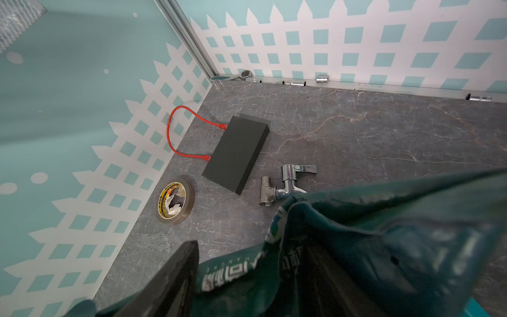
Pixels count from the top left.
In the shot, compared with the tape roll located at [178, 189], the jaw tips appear lower.
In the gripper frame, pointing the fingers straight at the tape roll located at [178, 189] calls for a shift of 17.8 centimeters left and 18.1 centimeters down.
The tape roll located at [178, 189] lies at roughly 43.6 centimeters from the camera.
